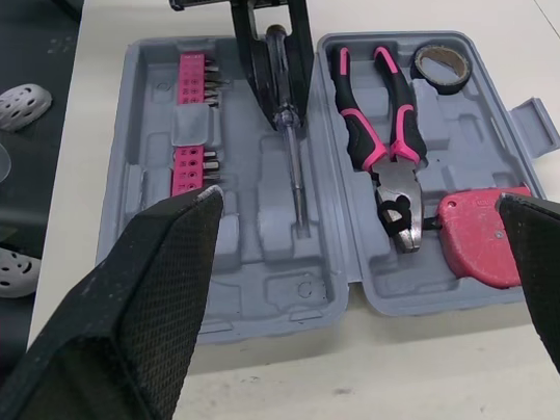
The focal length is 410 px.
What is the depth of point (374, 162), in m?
0.240
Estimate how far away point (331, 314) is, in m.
0.192
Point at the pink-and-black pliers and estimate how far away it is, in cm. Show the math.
Location: (392, 165)
Opposite edges: (351, 155), (421, 138)
Apparent size = sqrt((421 - 351)**2 + (155 - 138)**2) = 72 px
True size ~ 4.6 cm
Distance = focal length * true size / apparent size = 410 * 4.6 / 72 = 26.2 cm
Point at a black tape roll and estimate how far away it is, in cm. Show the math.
Location: (441, 55)
Opposite edges: (415, 56), (467, 82)
Apparent size = sqrt((467 - 415)**2 + (82 - 56)**2) = 58 px
True size ~ 4.1 cm
Distance = focal length * true size / apparent size = 410 * 4.1 / 58 = 29.0 cm
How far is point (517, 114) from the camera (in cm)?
26.2
